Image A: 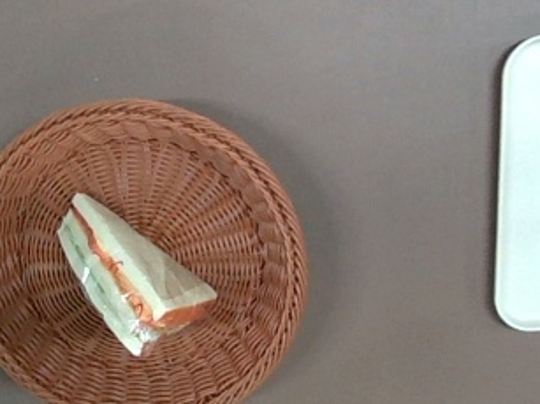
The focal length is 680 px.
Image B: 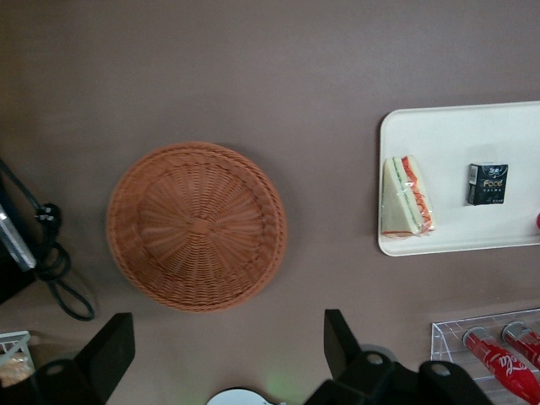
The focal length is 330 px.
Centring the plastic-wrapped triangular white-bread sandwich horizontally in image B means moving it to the left.
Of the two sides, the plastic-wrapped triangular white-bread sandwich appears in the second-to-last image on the left.
